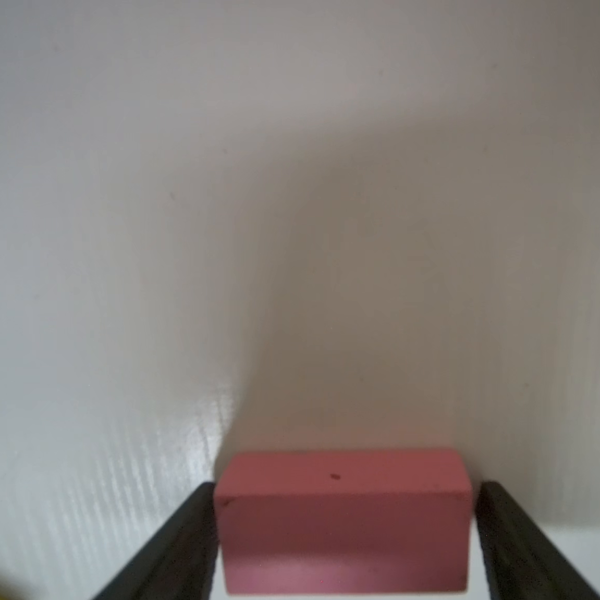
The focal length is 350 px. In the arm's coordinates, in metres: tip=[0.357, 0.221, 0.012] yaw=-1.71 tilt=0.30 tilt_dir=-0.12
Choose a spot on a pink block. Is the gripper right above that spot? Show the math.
Pink block: at (343, 521)
Spot straight below the gripper: (343, 510)
Error right in the image ≈ 0.001 m
Error up in the image ≈ 0.007 m (as if seen from straight overhead; perspective puts the point's pixel below the landing spot)
Image right, in the arm's axes = (cos(yaw), sin(yaw)) = (cos(-1.71), sin(-1.71)) = (-0.139, -0.990)
Image up, in the arm's axes = (-sin(yaw), cos(yaw)) = (0.990, -0.139)
Move = error right · image right + error up · image up = 0.001 · (-0.139, -0.990) + 0.007 · (0.990, -0.139) = (0.007, -0.002) m
New position = tip + move = (0.357, 0.221) + (0.007, -0.002) = (0.364, 0.219) m
Length of the move = √(0.007² + (-0.002)²) = 0.007 m
Lined up (within 0.02 m)? 0.007 < 0.02, so yes
